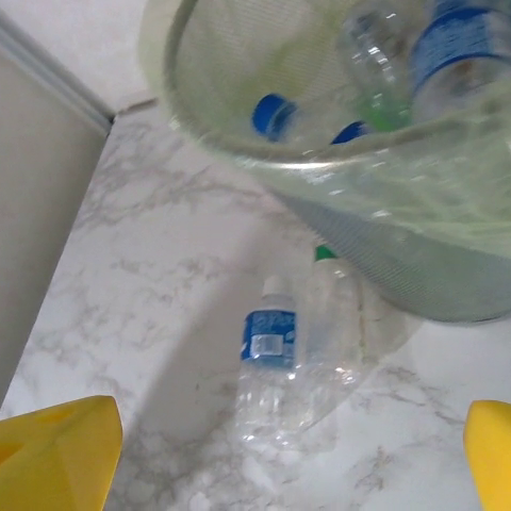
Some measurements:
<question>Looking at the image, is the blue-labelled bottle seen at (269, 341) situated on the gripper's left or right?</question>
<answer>left</answer>
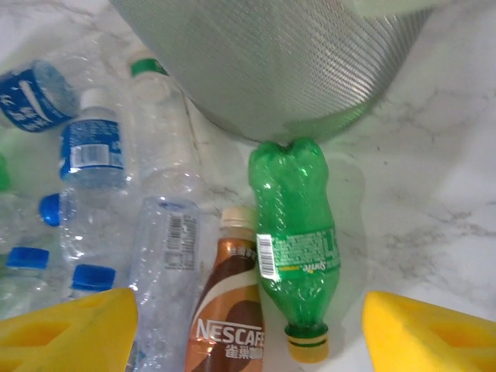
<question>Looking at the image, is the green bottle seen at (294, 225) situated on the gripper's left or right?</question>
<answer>right</answer>
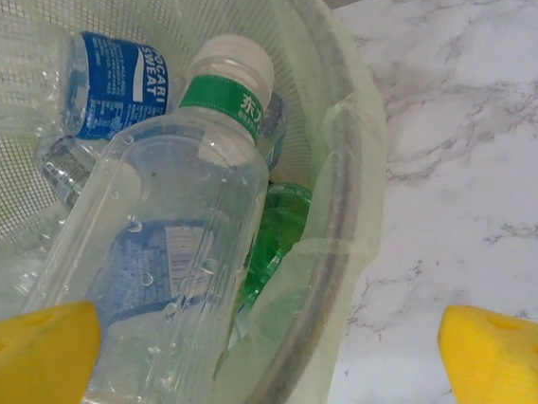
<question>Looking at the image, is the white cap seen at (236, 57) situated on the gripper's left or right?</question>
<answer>left</answer>
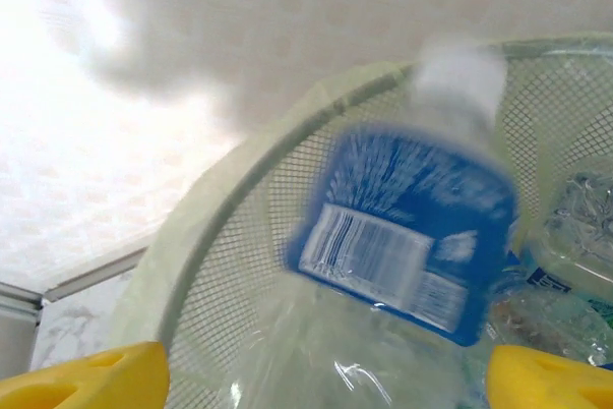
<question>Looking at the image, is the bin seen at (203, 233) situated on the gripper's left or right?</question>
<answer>left</answer>
